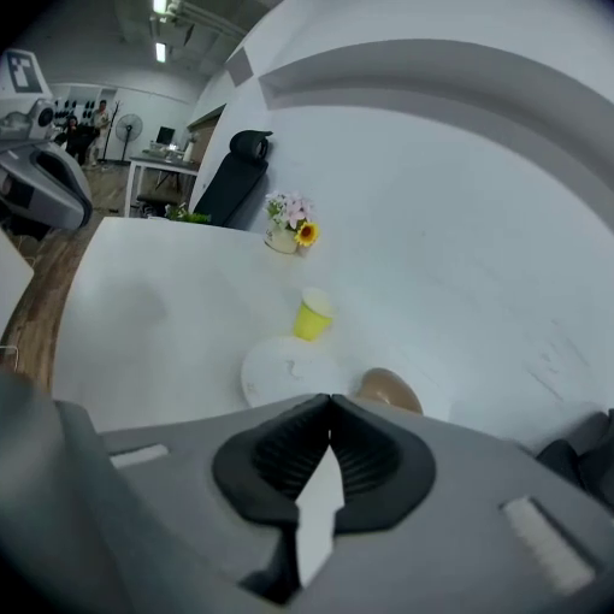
Lengthwise, the yellow cup comes in at around 8.9 centimeters.
The physical width of the yellow cup comes out to 5.4 centimeters.
The white plate near <288, 366> and the yellow cup near <314, 316> are 8.7 centimeters apart.
